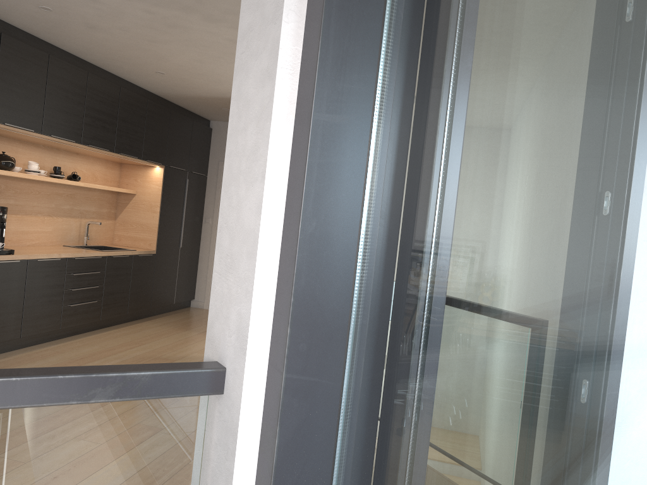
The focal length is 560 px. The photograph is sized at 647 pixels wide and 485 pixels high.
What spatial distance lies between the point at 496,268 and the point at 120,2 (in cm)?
374

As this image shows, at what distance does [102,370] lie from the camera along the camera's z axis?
0.94m

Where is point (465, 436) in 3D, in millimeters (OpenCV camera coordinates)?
(191, 261, 752)

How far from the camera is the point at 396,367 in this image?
885 millimetres

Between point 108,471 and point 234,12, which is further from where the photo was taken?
point 234,12

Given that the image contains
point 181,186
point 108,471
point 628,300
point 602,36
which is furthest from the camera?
point 181,186

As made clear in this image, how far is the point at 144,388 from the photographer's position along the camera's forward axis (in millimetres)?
957

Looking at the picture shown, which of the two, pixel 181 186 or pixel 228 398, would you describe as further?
pixel 181 186

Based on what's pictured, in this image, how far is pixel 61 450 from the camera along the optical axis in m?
0.92

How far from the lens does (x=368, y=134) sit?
99cm

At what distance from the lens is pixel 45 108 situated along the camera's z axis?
4850mm

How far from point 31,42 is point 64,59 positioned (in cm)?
41

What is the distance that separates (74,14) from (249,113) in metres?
3.72

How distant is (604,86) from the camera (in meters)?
0.62

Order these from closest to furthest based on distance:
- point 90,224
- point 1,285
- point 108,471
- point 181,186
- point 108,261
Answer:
point 108,471, point 1,285, point 108,261, point 90,224, point 181,186

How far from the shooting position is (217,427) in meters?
1.05

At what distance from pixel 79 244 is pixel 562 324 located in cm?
652

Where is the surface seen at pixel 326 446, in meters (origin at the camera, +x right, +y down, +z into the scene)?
(0.01, 0.36, 1.00)

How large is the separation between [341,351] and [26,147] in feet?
17.9

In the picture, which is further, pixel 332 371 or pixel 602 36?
pixel 332 371

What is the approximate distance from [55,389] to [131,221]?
6.42 meters

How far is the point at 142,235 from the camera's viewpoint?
694 cm

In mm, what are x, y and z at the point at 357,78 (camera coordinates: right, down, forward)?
(58, -282, 965)
